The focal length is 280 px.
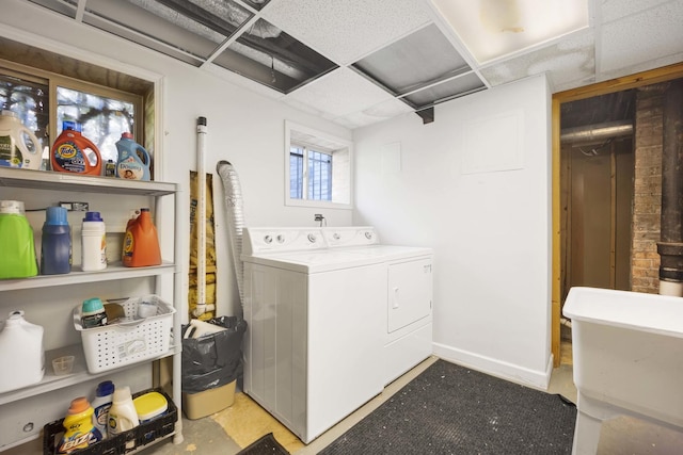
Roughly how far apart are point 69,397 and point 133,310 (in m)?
0.53

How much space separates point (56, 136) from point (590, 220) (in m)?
5.28

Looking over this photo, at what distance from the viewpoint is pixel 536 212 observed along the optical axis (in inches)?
79.7

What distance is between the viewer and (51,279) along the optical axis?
3.83 feet

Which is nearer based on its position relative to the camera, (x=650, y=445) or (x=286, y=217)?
(x=650, y=445)

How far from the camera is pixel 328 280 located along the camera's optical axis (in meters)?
1.55

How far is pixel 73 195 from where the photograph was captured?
1.53m

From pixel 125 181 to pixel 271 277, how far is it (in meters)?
0.89

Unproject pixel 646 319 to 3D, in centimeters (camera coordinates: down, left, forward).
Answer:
(42, -141, 129)

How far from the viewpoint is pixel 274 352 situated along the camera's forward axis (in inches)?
66.5

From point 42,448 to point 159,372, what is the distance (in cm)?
54

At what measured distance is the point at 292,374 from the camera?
1.56 metres

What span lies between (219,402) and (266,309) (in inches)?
25.2

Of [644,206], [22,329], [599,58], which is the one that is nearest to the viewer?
[22,329]

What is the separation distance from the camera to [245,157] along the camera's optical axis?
223 centimetres

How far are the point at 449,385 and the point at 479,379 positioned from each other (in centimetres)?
26

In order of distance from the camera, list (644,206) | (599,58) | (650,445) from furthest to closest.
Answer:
(644,206), (599,58), (650,445)

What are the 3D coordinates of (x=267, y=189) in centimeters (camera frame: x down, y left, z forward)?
(-33, 63, 237)

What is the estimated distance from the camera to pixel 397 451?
1441 millimetres

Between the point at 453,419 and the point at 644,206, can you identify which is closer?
the point at 453,419

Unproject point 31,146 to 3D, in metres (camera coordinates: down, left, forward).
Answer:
(-0.35, 1.34, 1.21)

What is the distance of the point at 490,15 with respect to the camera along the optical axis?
1496 mm

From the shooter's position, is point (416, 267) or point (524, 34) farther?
point (416, 267)
